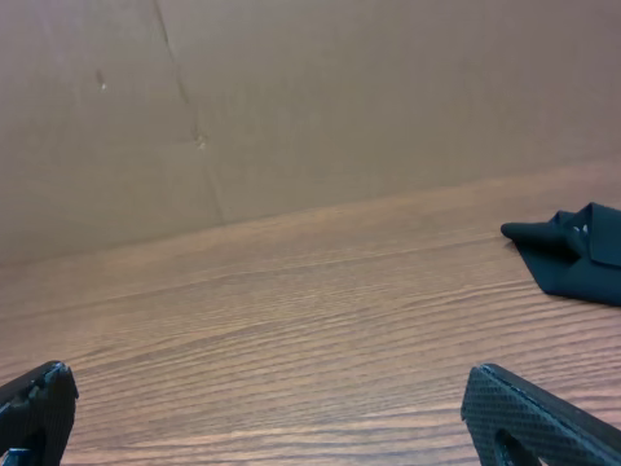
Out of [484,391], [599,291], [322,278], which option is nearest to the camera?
[484,391]

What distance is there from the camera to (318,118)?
1.873 ft

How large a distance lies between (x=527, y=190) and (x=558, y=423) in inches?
22.13

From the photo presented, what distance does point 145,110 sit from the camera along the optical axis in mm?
545

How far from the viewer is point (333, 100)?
0.562 m

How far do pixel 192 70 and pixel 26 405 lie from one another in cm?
52.6

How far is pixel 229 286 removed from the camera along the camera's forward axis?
0.482 metres

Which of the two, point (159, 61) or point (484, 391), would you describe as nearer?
point (484, 391)

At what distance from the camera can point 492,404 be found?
8.9 centimetres

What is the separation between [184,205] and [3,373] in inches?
12.24

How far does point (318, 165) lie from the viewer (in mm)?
603

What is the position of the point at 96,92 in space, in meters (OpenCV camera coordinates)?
(-0.284, -0.187, 0.528)

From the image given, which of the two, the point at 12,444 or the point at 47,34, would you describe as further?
the point at 47,34

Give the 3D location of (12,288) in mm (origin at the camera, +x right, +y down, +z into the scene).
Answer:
(-435, 80, 568)

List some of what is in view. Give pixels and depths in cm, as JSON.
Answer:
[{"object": "brown cardboard wall", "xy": [246, 105], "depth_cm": 55.5}, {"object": "black shirt", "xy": [617, 253], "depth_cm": 36.8}]

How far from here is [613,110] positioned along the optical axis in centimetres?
60.1

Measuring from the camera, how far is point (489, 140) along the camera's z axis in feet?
1.990

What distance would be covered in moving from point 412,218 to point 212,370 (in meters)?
0.322
